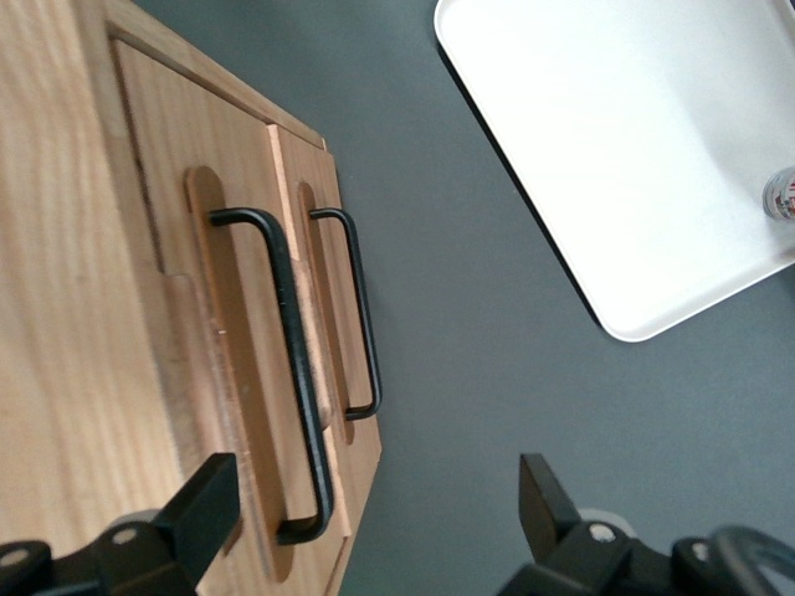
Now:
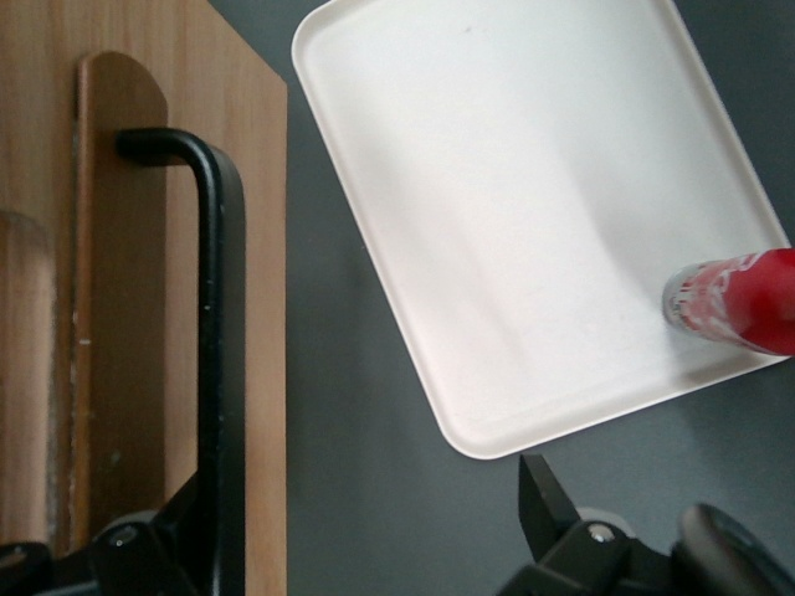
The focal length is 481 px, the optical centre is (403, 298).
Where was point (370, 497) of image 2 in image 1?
[544, 389]
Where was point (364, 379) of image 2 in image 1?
[529, 298]
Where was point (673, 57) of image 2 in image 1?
out of view
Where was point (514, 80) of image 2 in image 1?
[633, 32]
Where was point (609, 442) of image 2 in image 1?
[728, 313]
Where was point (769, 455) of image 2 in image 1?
out of view
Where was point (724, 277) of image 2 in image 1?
out of view
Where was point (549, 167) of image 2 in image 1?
[668, 104]
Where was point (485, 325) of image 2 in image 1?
[626, 239]
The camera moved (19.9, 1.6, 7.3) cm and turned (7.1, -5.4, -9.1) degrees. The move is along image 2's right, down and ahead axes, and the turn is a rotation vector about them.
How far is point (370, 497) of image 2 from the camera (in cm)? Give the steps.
Match in image 1: (544, 389)
Lens distortion: small
Without the rotation = (544, 389) rotated by (-7.1, 5.4, 9.1) degrees = (578, 483)
Disparity in x = 578 − 370 = 208 px
Pixels from centre = 578 − 403 = 175 px
Depth = (focal length × move right − pixels from centre × move ahead) / disparity = (481 × 19.9 − 175 × 7.3) / 208 = (9571.9 − 1277.5) / 208 = 8294.4 / 208 = 39.9 cm
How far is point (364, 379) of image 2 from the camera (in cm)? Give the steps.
Match in image 1: (529, 298)
Lens distortion: small
Without the rotation = (529, 298) rotated by (-7.1, 5.4, 9.1) degrees = (574, 383)
Disparity in x = 574 − 364 = 210 px
Pixels from centre = 574 − 403 = 171 px
Depth = (focal length × move right − pixels from centre × move ahead) / disparity = (481 × 19.9 − 171 × 7.3) / 210 = (9571.9 − 1248.3) / 210 = 8323.6 / 210 = 39.6 cm
